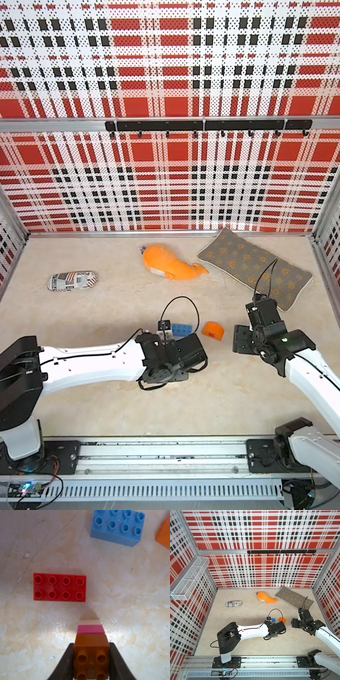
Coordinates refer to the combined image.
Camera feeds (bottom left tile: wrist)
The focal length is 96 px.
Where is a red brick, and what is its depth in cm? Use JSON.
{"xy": [59, 587], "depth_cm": 11.6}
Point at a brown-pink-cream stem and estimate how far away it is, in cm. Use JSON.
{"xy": [90, 630], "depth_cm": 10.8}
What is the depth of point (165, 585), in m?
0.148
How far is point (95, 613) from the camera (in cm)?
14.3
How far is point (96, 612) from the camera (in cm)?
14.3
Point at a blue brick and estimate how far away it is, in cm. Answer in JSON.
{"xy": [116, 526], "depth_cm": 11.8}
